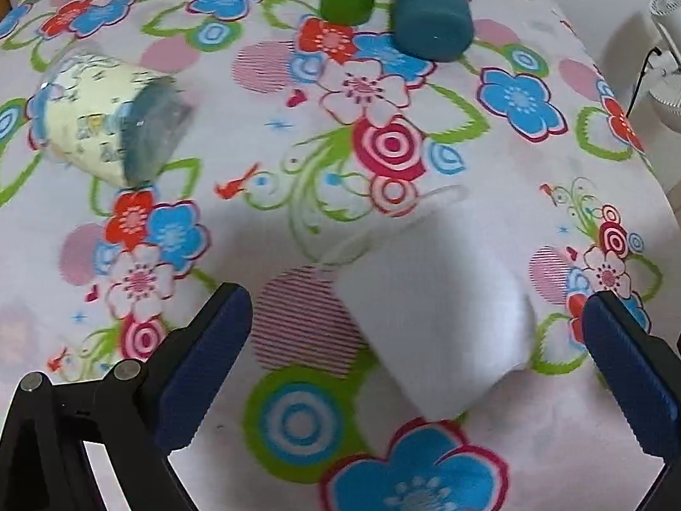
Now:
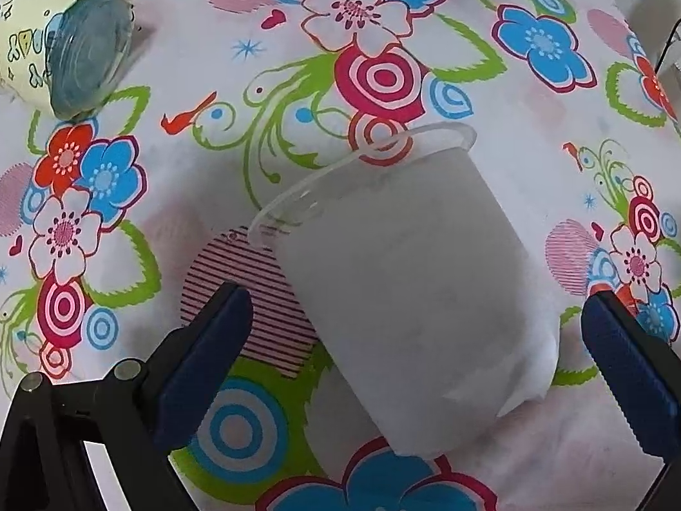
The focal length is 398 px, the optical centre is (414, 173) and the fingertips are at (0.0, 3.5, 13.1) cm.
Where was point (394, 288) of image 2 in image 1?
[418, 303]
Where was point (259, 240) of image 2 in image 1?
[316, 277]
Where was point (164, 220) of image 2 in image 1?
[230, 267]
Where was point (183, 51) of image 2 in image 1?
[223, 128]
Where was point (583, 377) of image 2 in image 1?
[570, 368]
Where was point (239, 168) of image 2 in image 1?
[286, 224]
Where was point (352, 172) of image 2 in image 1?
[376, 223]
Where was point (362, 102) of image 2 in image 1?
[376, 166]
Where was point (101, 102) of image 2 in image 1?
[157, 172]
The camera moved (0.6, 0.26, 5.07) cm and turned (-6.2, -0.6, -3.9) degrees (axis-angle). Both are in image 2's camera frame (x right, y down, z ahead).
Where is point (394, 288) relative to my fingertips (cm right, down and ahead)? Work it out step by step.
Match in image 1: (418, 303)
Lens distortion: too large to triangulate
Depth by eye ~ 12.1 cm
Right of the camera = (x - centre x) * depth / focal length = (394 - 414) * 12.1 / 398 = -0.6 cm
Down from the camera = (y - centre y) * depth / focal length = (288 - 173) * 12.1 / 398 = 3.5 cm
Offset = (right, down, depth) - fingertips = (-0.6, 3.5, 12.1) - (0.0, 3.5, 13.1) = (-0.6, 0.0, -1.0) cm
Between the fingers? yes
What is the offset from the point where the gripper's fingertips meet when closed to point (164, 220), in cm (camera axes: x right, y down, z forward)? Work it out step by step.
Match in image 1: (230, 267)
Lens distortion: too large to triangulate
Depth by eye ~ 13.3 cm
Right of the camera ~ -9.8 cm
Down from the camera ~ 1.8 cm
Offset = (right, down, depth) - fingertips = (-9.8, 1.8, 13.3) - (0.0, 3.5, 13.1) = (-9.8, -1.7, 0.2) cm
Between the fingers? no
